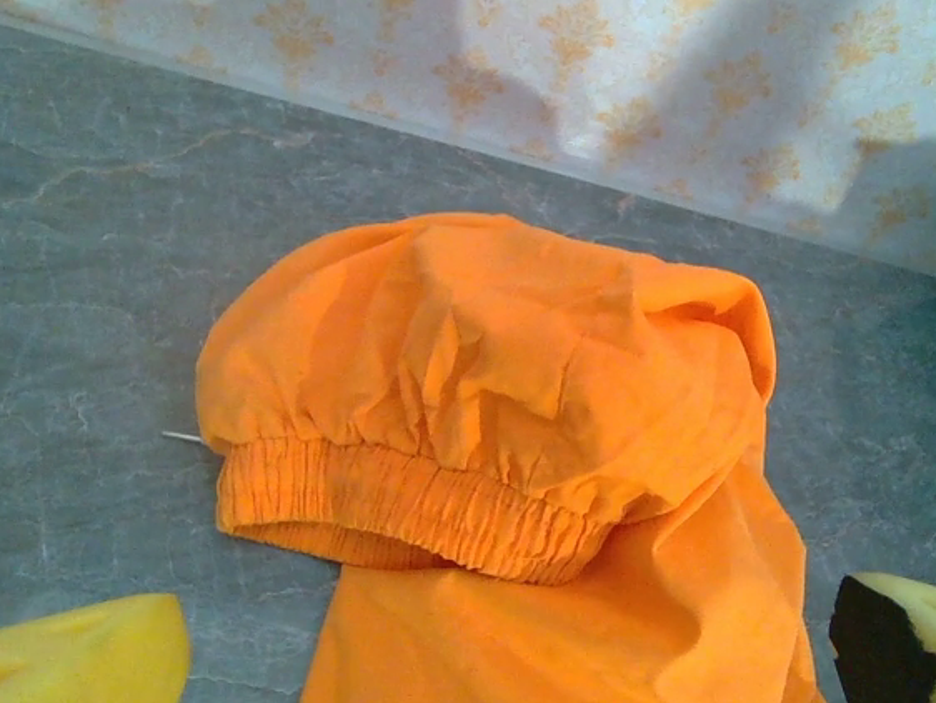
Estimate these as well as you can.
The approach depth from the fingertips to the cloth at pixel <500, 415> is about 160 millimeters.
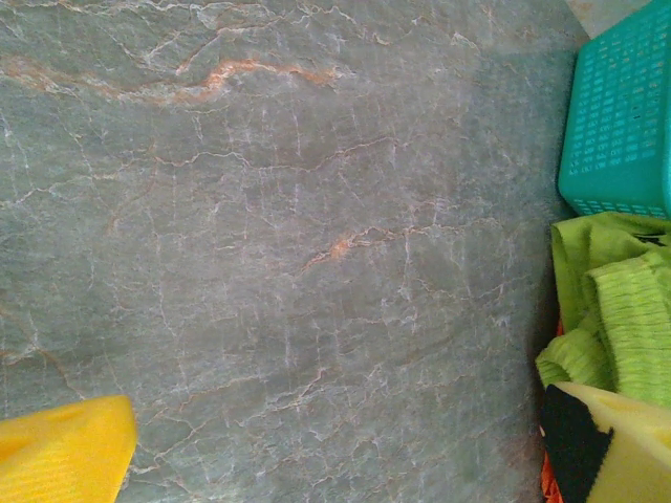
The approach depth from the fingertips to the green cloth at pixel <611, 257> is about 282 millimeters.
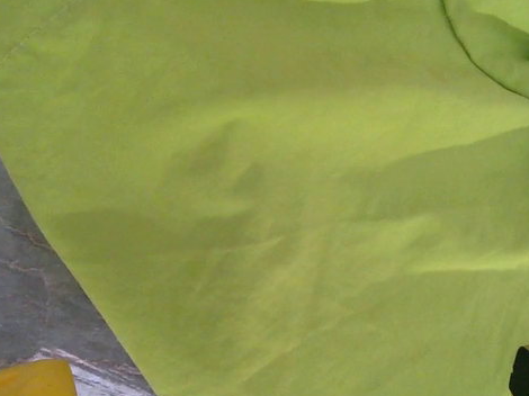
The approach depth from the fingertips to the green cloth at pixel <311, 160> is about 109 millimeters.
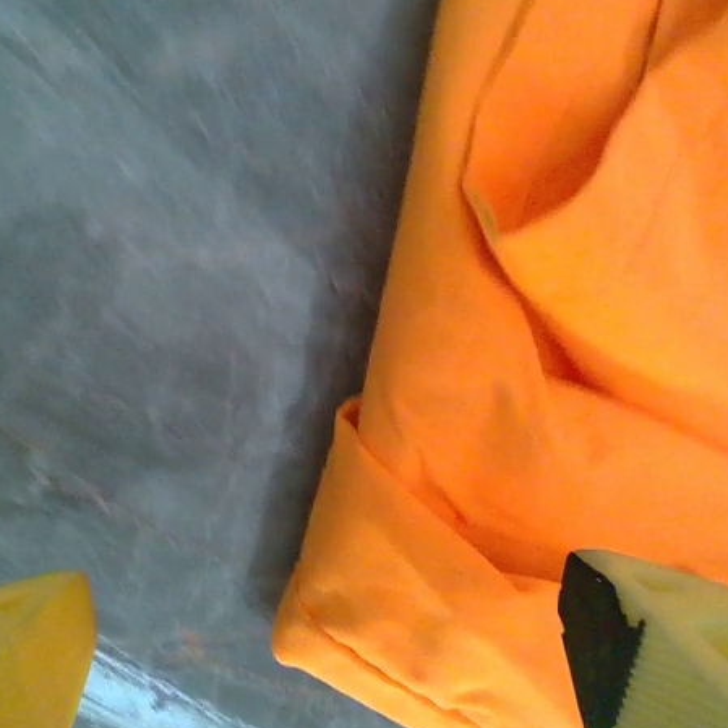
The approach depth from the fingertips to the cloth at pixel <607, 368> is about 78 millimeters.
